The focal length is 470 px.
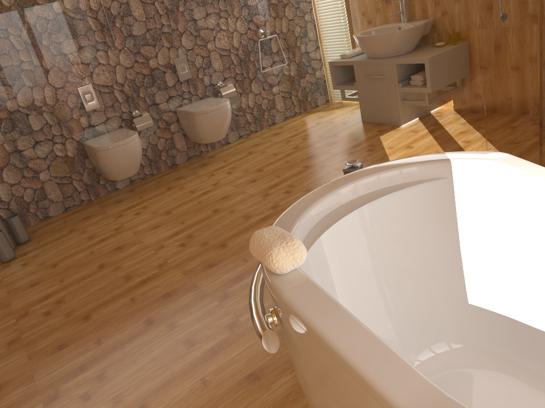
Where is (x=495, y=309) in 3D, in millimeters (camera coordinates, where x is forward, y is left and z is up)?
(1521, -718, -340)

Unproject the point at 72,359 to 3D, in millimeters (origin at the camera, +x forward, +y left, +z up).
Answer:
(2135, 906, -704)

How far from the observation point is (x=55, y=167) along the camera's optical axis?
12.7ft

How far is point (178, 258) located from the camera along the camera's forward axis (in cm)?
278

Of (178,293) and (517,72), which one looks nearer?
(178,293)

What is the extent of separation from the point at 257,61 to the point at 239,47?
9.6 inches

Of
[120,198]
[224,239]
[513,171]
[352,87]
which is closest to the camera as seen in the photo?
[513,171]

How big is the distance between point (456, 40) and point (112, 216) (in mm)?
3043

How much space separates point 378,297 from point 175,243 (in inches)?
67.8

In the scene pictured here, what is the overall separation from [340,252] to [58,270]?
2222 millimetres

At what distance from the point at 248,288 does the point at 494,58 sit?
6.70ft

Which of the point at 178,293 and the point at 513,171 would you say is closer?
the point at 513,171

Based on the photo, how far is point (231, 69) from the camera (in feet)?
15.1

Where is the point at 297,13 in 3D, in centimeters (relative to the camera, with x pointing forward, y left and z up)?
(488, -26, 197)

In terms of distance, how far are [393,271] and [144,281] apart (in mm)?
1548

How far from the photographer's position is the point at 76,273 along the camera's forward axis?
2.91 meters

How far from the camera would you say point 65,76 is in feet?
12.4

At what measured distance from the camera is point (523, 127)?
3.04m

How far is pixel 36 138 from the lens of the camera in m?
3.76

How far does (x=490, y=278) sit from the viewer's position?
4.96 ft

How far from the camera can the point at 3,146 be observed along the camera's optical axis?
364 cm

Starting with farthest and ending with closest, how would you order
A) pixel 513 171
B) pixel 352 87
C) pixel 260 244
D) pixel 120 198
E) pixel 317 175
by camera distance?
1. pixel 352 87
2. pixel 120 198
3. pixel 317 175
4. pixel 513 171
5. pixel 260 244

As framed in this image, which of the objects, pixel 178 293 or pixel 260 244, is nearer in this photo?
pixel 260 244
